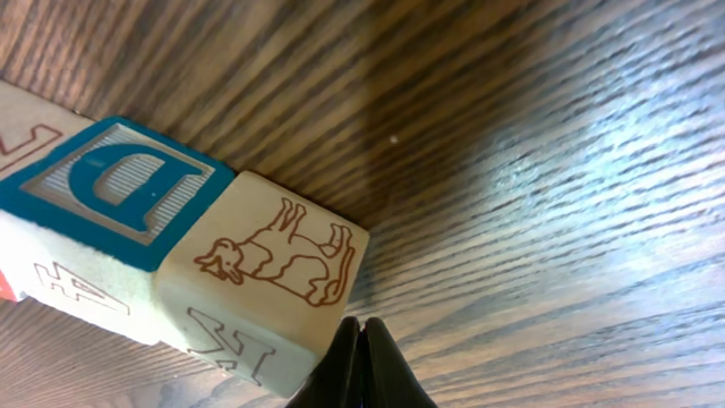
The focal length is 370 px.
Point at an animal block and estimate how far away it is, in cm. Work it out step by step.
Position in the image: (255, 275)
Edges: (179, 242), (337, 322)
Size in the image = sqrt((337 - 179)^2 + (322 - 242)^2) = 177 px
Actual size ≈ 3.2 cm
Distance from the camera = focal length * actual size / size in the image = 370 * 3.2 / 177 = 6.7 cm
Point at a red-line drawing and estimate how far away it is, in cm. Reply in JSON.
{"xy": [278, 256], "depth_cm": 7.0}
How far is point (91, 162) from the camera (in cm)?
7.1
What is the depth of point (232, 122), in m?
0.073
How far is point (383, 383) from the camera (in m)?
0.061
